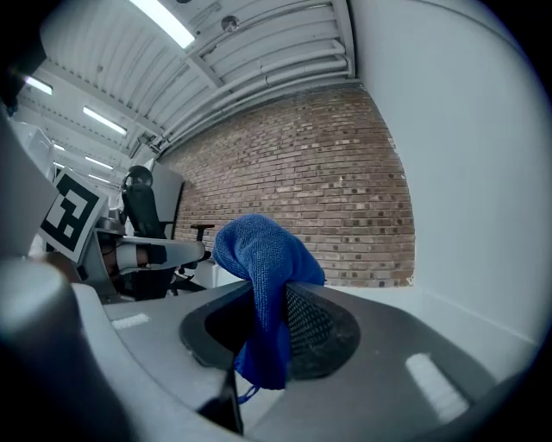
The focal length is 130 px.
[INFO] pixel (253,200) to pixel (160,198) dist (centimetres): 129.9
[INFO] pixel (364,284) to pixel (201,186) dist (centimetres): 189.5
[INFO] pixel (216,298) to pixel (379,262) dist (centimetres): 97.4
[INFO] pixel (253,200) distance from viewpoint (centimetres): 114.7
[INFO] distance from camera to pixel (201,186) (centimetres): 150.7
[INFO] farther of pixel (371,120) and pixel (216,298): pixel (371,120)
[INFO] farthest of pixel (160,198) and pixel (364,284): pixel (160,198)
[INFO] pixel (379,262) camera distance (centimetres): 68.0
